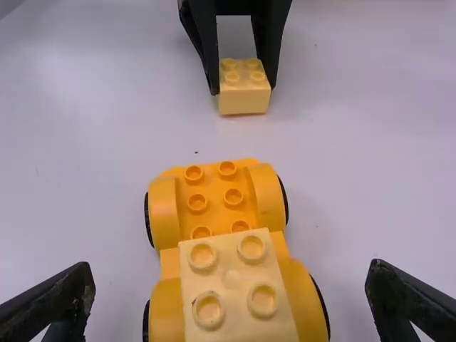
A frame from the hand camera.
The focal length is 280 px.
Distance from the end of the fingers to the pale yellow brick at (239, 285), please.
About 0.010 m straight-line.
